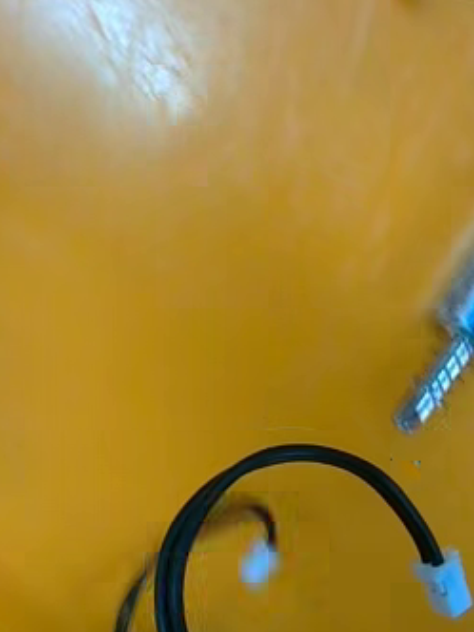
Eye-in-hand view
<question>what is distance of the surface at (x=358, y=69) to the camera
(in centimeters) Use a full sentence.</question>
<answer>The surface at (x=358, y=69) has a depth from the camera of 15.7 centimeters.</answer>
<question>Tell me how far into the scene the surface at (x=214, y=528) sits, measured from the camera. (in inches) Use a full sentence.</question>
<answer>The surface at (x=214, y=528) is at a depth of 6.8 inches.</answer>
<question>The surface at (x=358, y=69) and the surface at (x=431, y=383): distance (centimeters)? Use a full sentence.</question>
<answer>The real-world distance between the surface at (x=358, y=69) and the surface at (x=431, y=383) is approximately 6.5 centimeters.</answer>
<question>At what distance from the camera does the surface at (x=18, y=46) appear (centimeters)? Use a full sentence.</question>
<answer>The estimated depth of the surface at (x=18, y=46) from the camera is 15.6 centimeters.</answer>
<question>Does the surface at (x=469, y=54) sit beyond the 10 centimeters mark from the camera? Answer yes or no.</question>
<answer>Yes</answer>
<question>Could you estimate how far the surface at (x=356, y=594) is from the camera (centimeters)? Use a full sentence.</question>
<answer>Relative to the camera, the surface at (x=356, y=594) sits at a depth of 17.4 centimeters.</answer>
